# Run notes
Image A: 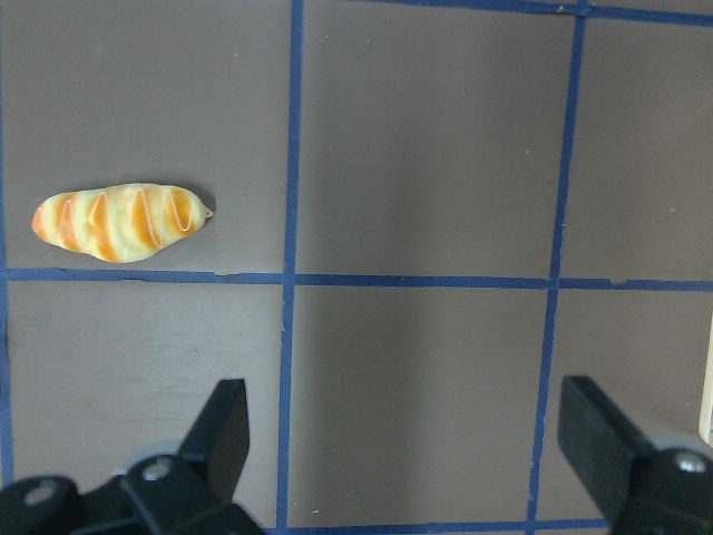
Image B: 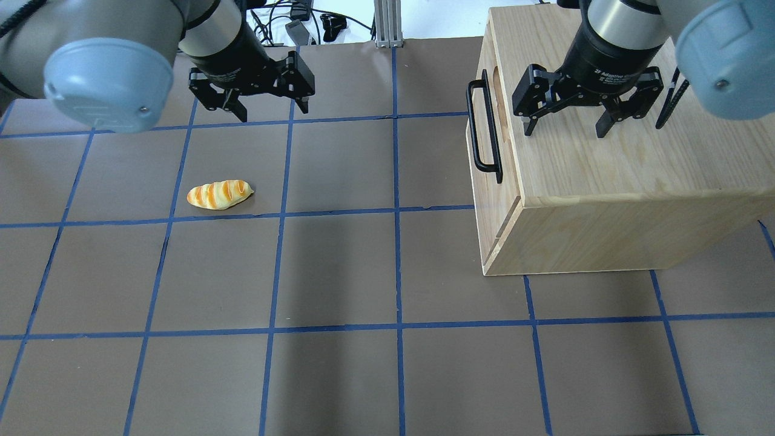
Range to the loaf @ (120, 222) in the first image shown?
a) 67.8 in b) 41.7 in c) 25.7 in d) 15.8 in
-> d
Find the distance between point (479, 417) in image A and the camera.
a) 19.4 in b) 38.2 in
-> a
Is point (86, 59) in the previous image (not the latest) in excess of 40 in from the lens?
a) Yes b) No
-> b
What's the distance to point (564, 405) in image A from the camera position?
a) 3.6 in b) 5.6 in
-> b
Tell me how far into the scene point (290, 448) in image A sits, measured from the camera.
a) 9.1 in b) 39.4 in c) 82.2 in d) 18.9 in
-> d
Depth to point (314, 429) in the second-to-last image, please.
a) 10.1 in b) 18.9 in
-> b
